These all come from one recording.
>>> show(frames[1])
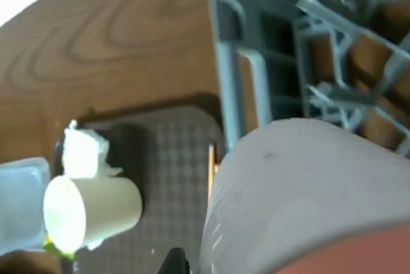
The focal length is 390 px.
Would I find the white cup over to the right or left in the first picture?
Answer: Left
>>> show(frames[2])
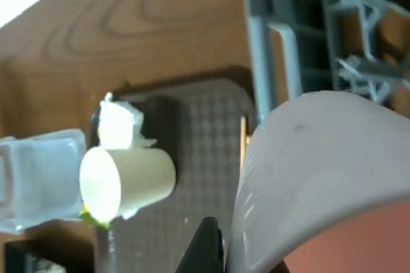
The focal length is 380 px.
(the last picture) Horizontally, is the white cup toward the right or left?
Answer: Left
